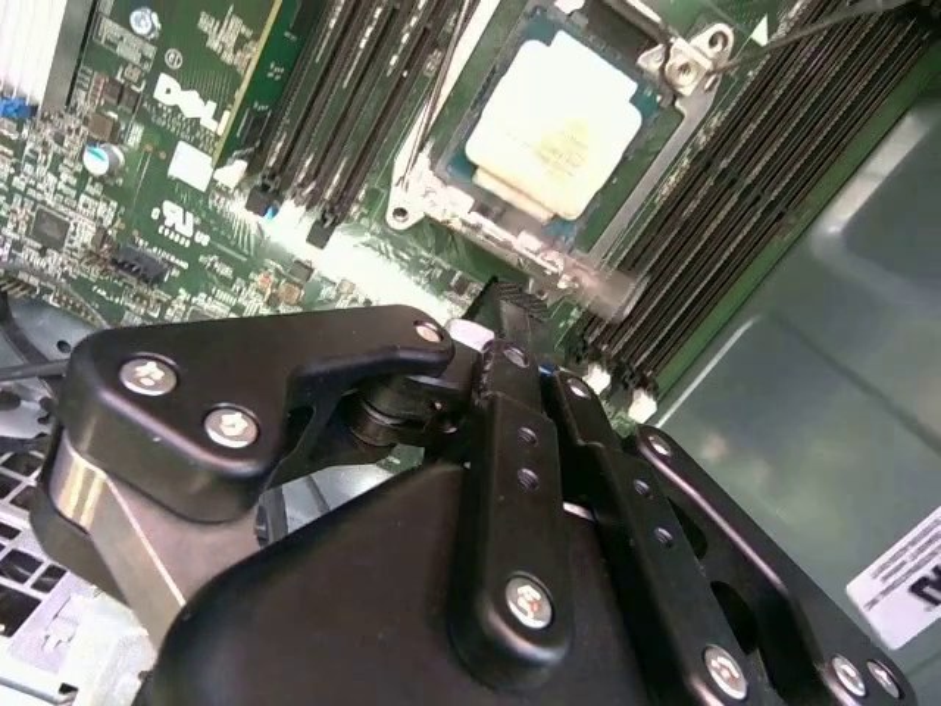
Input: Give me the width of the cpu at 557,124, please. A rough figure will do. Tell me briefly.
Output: Maybe 0.04 m.
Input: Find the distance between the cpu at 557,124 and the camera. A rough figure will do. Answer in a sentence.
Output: The camera is 0.18 m from the cpu at 557,124.
